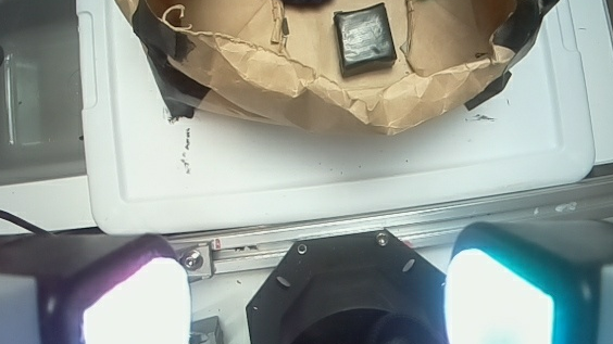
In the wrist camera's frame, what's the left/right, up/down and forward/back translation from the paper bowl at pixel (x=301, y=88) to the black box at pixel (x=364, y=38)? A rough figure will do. Right 0.05 m; up 0.05 m; forward 0.10 m
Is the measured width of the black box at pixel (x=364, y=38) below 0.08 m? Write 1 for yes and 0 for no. 1
